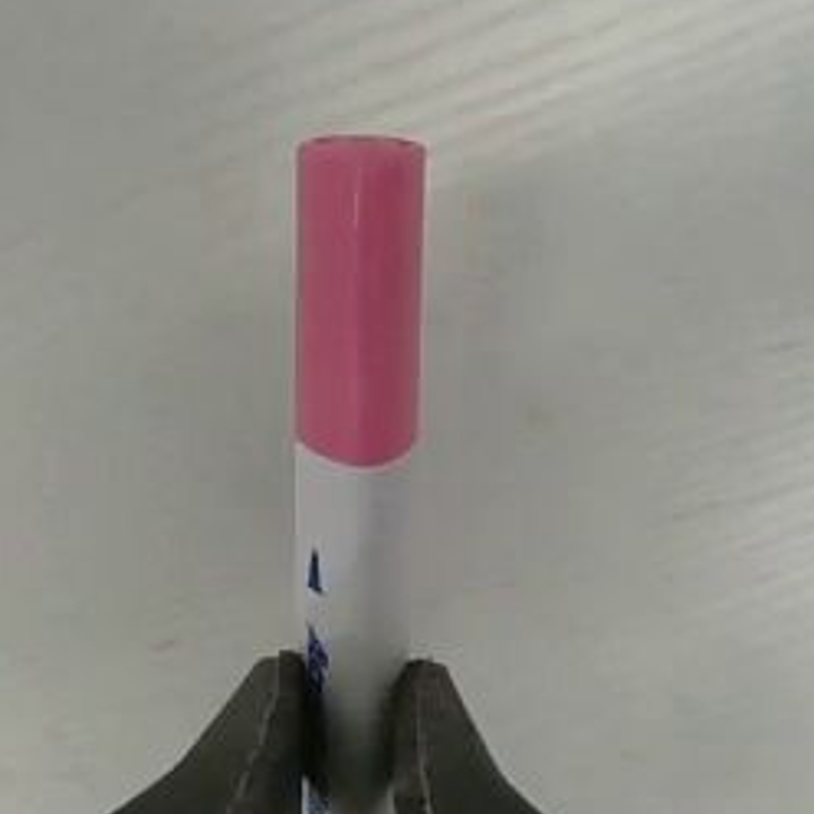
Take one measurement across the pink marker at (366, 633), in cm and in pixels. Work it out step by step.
Real size ≈ 1.1 cm
Edge pixels: (302, 632), (404, 634)
Apparent size = √((404 - 302)² + (634 - 632)²) = 102 px
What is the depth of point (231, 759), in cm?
11.2
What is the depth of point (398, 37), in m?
0.204
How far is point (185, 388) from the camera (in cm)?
22.4
